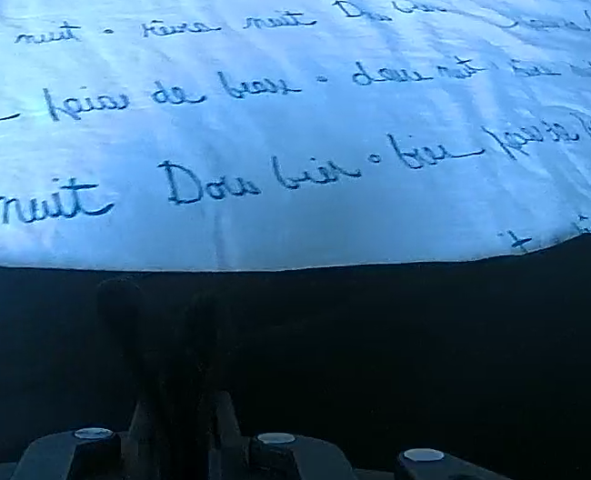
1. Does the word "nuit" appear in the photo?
Yes, the word "nuit" can be read in the photo.
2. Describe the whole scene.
A pale, bluish-looking sheet covered with lines of dark cursive writing fills the upper part of the view. Below its edge is a very dark area with little visible detail. Parts of a dark gripper show at the bottom, with three light round spots on them.
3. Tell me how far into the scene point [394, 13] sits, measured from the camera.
41.1 centimeters
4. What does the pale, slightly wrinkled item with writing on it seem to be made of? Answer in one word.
Fabric
